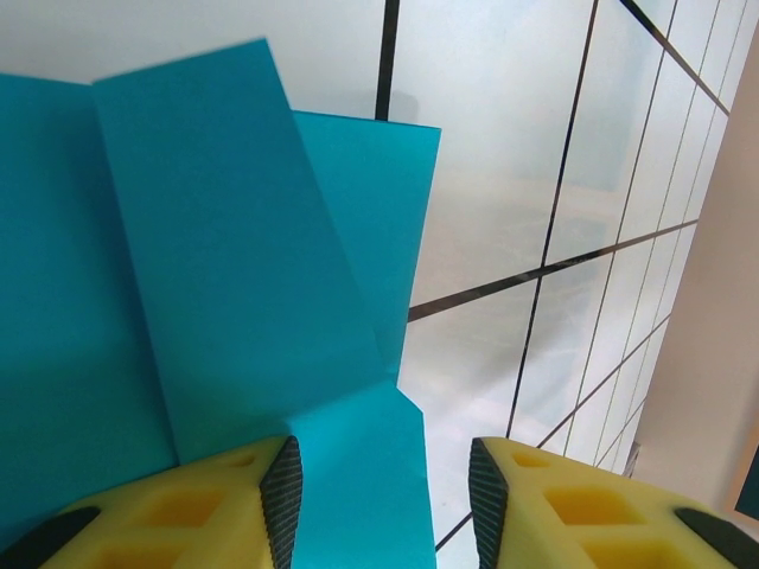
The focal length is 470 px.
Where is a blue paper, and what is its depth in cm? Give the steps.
Location: (83, 415)
Edge pixels: (87, 87), (87, 493)
Apparent size = 493 - 87 = 406 px
True size ≈ 5.5 cm
Distance from the camera = focal length * true size / apparent size = 470 * 5.5 / 406 = 6.4 cm
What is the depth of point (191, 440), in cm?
7.5
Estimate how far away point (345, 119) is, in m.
0.082
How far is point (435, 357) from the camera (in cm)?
13.4
